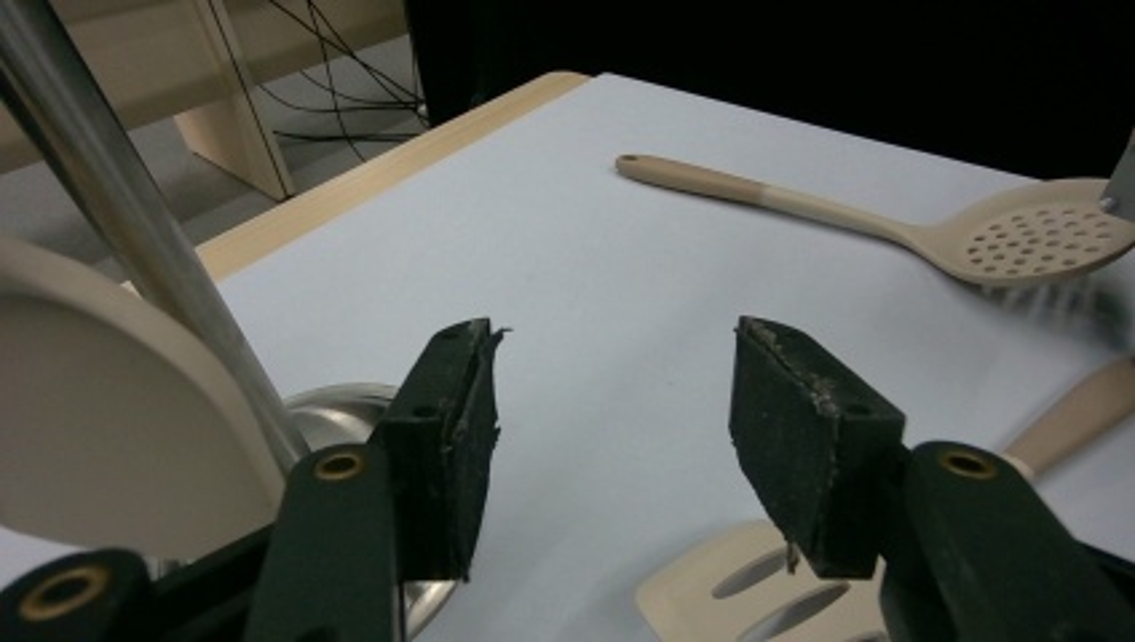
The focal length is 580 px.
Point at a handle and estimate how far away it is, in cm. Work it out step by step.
Position in the image: (1093, 407)
Endpoints: (1062, 398), (1091, 436)
Size in the image = √((1091 − 1062)² + (436 − 398)²) = 48 px
Real size ≈ 2.3 cm
Distance = focal length × real size ÷ size in the image = 580 × 2.3 ÷ 48 = 27.8 cm
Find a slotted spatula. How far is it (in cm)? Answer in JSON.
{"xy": [724, 595], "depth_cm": 22.9}
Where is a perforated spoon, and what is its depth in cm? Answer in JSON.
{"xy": [1034, 234], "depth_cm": 34.7}
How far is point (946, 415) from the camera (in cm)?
29.4
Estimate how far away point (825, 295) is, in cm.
36.3
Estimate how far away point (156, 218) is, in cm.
15.2
